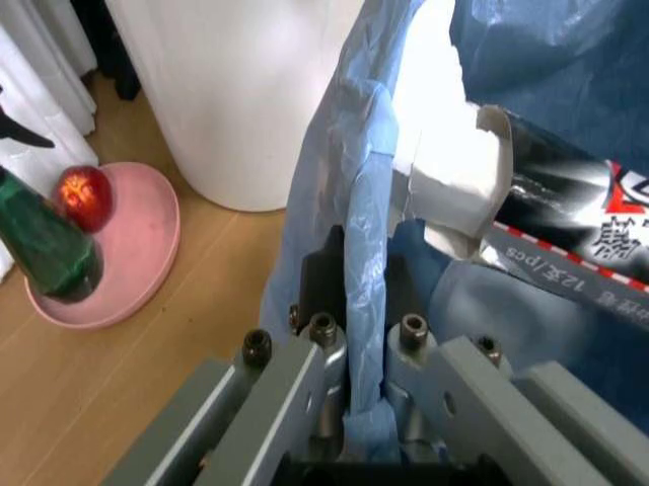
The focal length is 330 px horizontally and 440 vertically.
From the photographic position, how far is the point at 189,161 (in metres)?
0.49

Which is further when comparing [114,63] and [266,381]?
[114,63]

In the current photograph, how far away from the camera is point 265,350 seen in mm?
93

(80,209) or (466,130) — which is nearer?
(466,130)

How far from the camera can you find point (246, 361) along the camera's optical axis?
9.3cm

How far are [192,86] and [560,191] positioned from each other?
377mm

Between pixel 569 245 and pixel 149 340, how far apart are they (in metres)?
0.48

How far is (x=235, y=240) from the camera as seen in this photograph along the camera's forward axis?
1.682 feet

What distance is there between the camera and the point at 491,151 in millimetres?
98

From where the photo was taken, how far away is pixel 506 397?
65 mm

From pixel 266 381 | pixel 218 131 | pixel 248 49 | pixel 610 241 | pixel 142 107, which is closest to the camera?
pixel 266 381

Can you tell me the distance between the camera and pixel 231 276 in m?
0.49

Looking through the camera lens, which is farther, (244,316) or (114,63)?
(114,63)

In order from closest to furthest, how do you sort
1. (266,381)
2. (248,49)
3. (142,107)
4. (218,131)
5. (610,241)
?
(266,381)
(610,241)
(248,49)
(218,131)
(142,107)

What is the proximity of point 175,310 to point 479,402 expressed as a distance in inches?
18.50

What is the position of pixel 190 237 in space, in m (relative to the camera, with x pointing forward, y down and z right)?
(0.512, -0.007, -0.207)

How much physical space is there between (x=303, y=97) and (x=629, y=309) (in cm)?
35.5

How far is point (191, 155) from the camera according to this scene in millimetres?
471

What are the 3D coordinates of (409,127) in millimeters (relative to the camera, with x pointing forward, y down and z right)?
(101, -27, 27)

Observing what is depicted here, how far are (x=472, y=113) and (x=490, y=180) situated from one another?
1.9 cm

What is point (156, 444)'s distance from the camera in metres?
0.07

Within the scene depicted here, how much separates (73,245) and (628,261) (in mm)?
531

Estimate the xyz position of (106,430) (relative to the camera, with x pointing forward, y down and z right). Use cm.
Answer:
(40.4, 17.7, -26.9)
